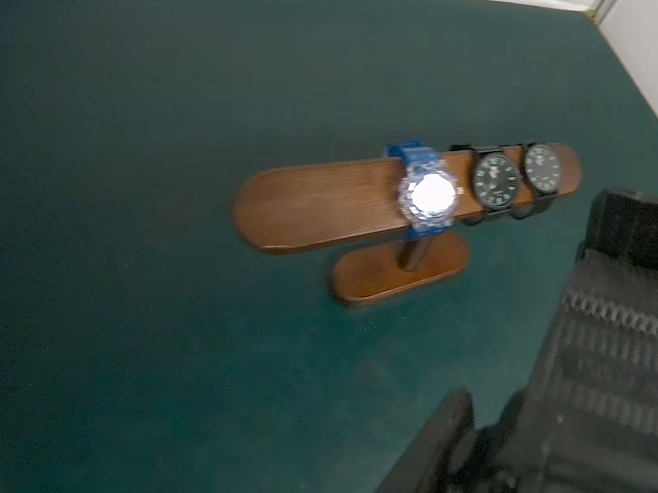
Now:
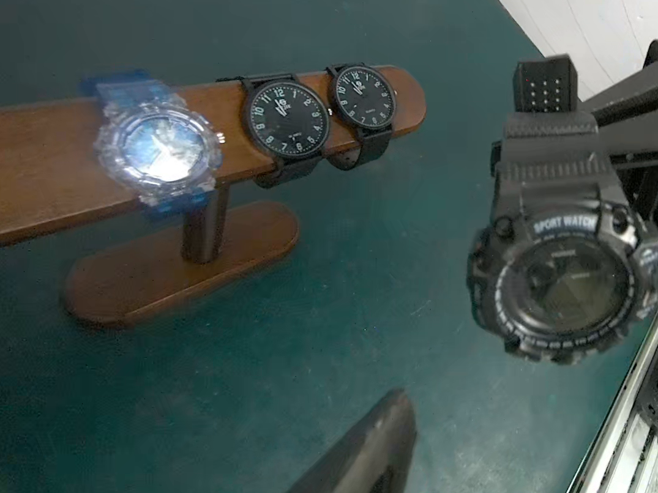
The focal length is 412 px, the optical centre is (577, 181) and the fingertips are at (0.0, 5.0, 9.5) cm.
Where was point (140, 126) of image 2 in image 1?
[423, 179]
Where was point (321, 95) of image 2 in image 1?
[516, 164]
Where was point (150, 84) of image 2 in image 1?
[428, 151]
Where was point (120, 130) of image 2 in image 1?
[413, 181]
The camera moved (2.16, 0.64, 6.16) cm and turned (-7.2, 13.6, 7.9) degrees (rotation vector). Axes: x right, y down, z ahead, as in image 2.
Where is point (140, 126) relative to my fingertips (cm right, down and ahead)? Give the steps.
Match in image 1: (423, 179)
Lens distortion: small
Corrected for the turn = (423, 179) rotated by (7.2, -13.6, -7.9) degrees = (295, 155)
Disparity in x = 295 - 140 = 155 px
Pixels from centre = 295 - 577 = -282 px
Depth = (focal length × move right - pixels from centre × move ahead) / disparity = (412 × 2.16 - (-282) × 6.16) / 155 = (889.92 - (-1737.12)) / 155 = 2627.04 / 155 = 16.9 cm
Right of the camera ≈ -18.0 cm
Down from the camera ≈ -2.1 cm
From the fingertips = (right, down, depth) - fingertips = (-18.0, -2.1, 16.9) - (0.0, 5.0, 9.5) = (-18.0, -7.1, 7.4) cm
Between the fingers? no
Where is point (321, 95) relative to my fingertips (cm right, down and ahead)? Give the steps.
Match in image 1: (516, 164)
Lens distortion: small
Corrected for the turn = (516, 164) rotated by (7.2, -13.6, -7.9) degrees = (403, 125)
Disparity in x = 403 - 321 = 82 px
Pixels from centre = 403 - 577 = -174 px
Depth = (focal length × move right - pixels from centre × move ahead) / disparity = (412 × 2.16 - (-174) × 6.16) / 82 = (889.92 - (-1071.84)) / 82 = 1961.76 / 82 = 23.9 cm
Right of the camera ≈ -14.9 cm
Down from the camera ≈ -4.7 cm
From the fingertips = (right, down, depth) - fingertips = (-14.9, -4.7, 23.9) - (0.0, 5.0, 9.5) = (-14.9, -9.7, 14.4) cm
Between the fingers? no
